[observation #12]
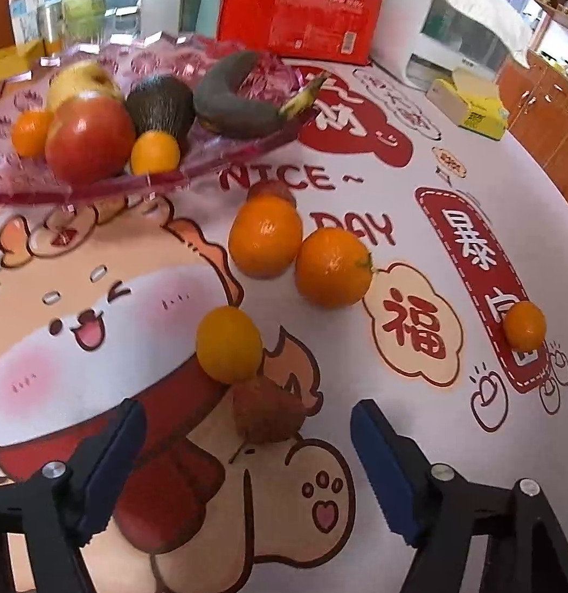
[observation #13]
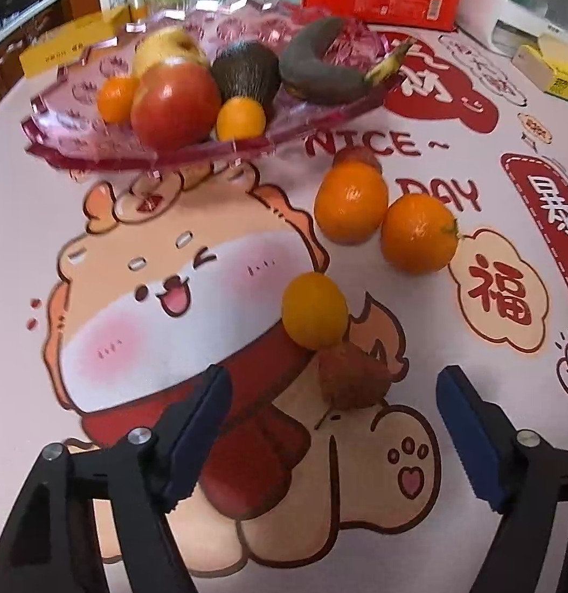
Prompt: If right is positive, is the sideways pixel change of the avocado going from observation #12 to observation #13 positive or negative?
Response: Positive.

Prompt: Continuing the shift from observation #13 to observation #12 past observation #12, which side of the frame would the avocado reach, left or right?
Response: Left.

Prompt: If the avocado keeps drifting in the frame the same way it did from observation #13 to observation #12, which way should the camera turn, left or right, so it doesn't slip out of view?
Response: Left.

